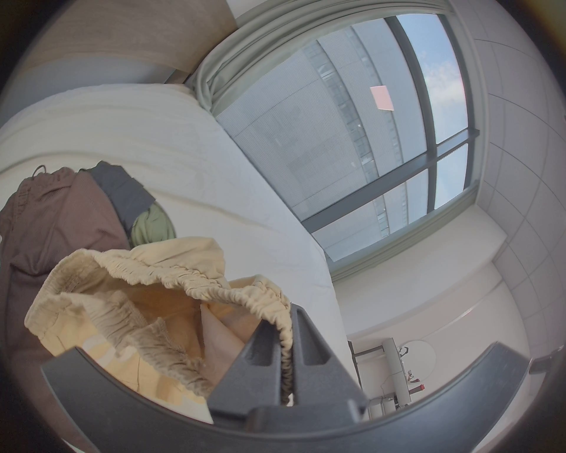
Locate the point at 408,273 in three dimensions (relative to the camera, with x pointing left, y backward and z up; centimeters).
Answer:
(-164.2, -160.3, -61.2)

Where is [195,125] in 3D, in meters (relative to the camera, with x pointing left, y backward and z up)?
(0.404, -0.569, 0.470)

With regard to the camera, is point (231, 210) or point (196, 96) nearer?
point (231, 210)

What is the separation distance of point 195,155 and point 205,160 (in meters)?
0.052

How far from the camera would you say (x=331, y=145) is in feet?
3.640

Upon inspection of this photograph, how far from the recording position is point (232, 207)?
56.3 cm

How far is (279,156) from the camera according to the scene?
3.721 feet

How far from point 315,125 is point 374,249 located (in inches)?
59.28

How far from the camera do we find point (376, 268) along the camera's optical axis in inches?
74.42

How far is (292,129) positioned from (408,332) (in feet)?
9.533

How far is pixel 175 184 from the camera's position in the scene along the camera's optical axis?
0.358 m

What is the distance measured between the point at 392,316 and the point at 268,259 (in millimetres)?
1906

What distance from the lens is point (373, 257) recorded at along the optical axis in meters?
1.760

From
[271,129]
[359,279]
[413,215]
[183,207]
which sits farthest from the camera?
[359,279]

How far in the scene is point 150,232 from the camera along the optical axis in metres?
0.222

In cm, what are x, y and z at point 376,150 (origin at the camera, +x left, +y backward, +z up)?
(-83.2, -114.0, 68.0)

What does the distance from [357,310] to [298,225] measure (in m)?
1.463

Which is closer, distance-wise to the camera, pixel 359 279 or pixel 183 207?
pixel 183 207

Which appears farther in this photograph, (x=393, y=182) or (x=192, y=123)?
(x=393, y=182)

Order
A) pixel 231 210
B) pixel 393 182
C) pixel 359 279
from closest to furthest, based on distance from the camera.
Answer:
pixel 231 210 < pixel 393 182 < pixel 359 279

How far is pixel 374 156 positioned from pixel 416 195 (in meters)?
0.816

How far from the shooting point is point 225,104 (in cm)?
76.9

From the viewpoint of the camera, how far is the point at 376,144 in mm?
1103
